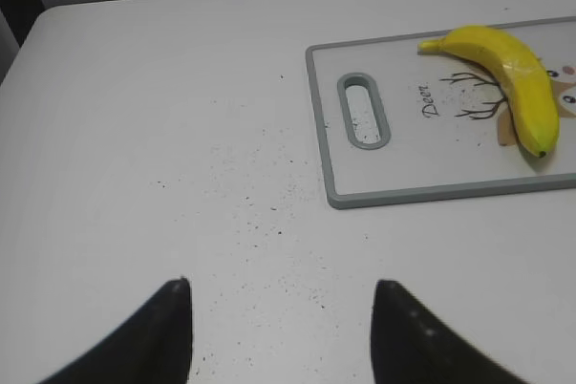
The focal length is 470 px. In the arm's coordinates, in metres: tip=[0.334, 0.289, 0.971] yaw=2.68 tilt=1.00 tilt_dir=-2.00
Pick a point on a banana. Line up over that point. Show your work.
Banana: at (520, 73)
Going straight down, the gripper lands: below the image
Error right in the image ≈ 0.212 m
Error up in the image ≈ 0.301 m
Image right, in the arm's axes = (cos(yaw), sin(yaw)) = (cos(2.68), sin(2.68)) = (-0.895, 0.445)
Image up, in the arm's axes = (-sin(yaw), cos(yaw)) = (-0.445, -0.895)
Move = error right * image right + error up * image up = 0.212 * (-0.895, 0.445) + 0.301 * (-0.445, -0.895) = (-0.324, -0.175) m
New position = tip + move = (0.334, 0.289) + (-0.324, -0.175) = (0.010, 0.114) m
Distance to move = sqrt((-0.324)^2 + (-0.175)^2) = 0.368 m
Lined up before moving (within 0.02 m)? 0.368 >= 0.02, so no
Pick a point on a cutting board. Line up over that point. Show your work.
Cutting board: at (428, 135)
Going straight down, the gripper lands: below the image
Error right in the image ≈ 0.129 m
Error up in the image ≈ 0.259 m
Image right, in the arm's axes = (cos(yaw), sin(yaw)) = (cos(2.68), sin(2.68)) = (-0.895, 0.445)
Image up, in the arm's axes = (-sin(yaw), cos(yaw)) = (-0.445, -0.895)
Move = error right * image right + error up * image up = 0.129 * (-0.895, 0.445) + 0.259 * (-0.445, -0.895) = (-0.231, -0.174) m
New position = tip + move = (0.334, 0.289) + (-0.231, -0.174) = (0.103, 0.115) m
Distance to move = sqrt((-0.231)^2 + (-0.174)^2) = 0.289 m
Lined up before moving (within 0.02 m)? 0.289 >= 0.02, so no
